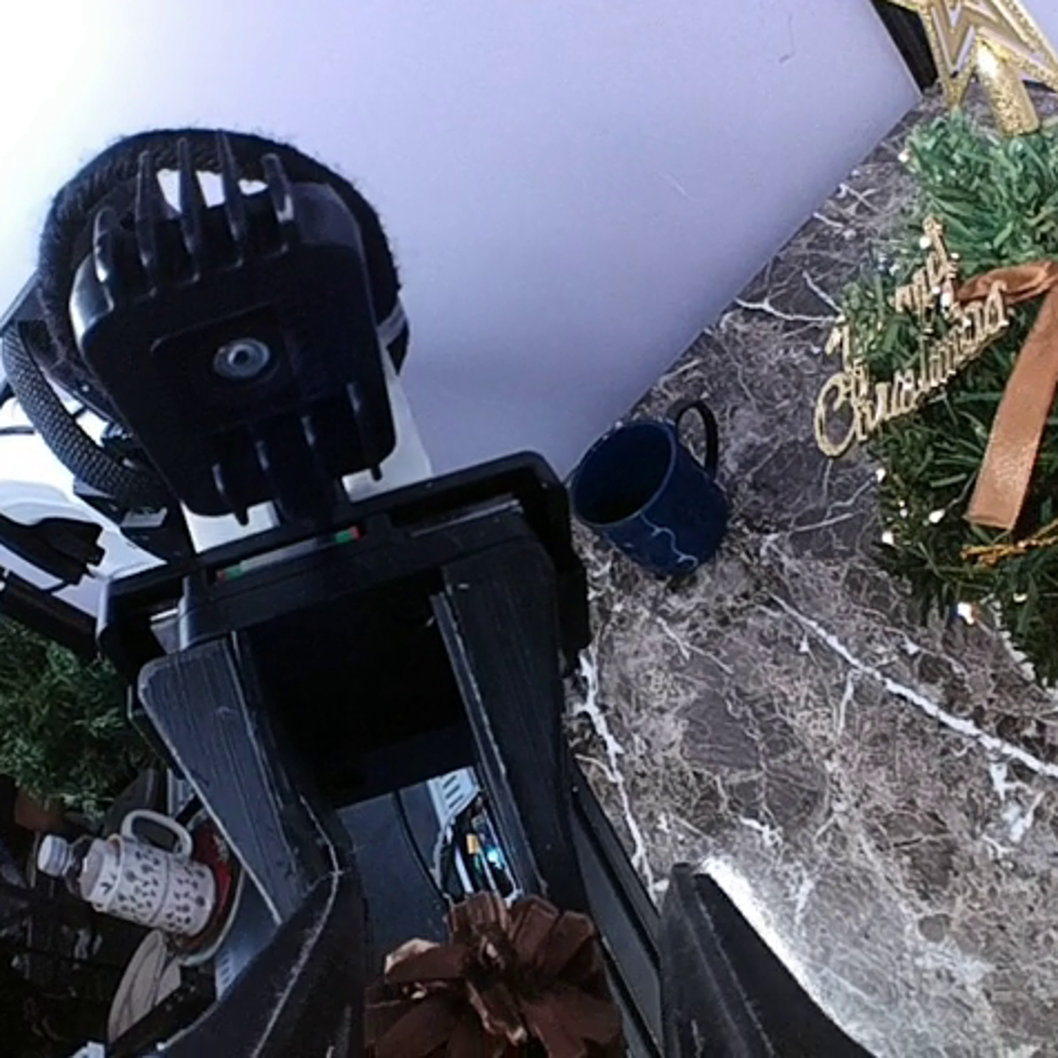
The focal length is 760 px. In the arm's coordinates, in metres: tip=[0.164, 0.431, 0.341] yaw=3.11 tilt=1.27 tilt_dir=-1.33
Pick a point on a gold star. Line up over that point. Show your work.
Gold star: pixel (983, 34)
Going straight down, the gripper lands at: (545, 920)
Gap right in the picture ≈ 0.146 m
Gap up in the picture ≈ 0.167 m
Picture right, in the arm's axes = (cos(yaw), sin(yaw)) = (cos(3.11), sin(3.11)) = (-1.000, 0.032)
Picture up, in the arm's axes = (-sin(yaw), cos(yaw)) = (-0.032, -1.000)
Move = gap right × picture right + gap up × picture up = 0.146 × (-1.000, 0.032) + 0.167 × (-0.032, -1.000) = (-0.151, -0.162) m
Goal = tip + move = (0.164, 0.431) + (-0.151, -0.162) = (0.013, 0.269) m
Length of the move = √((-0.151)² + (-0.162)²) = 0.221 m
Lined up before moving (within 0.02 m)? 0.221 ≥ 0.02, so no
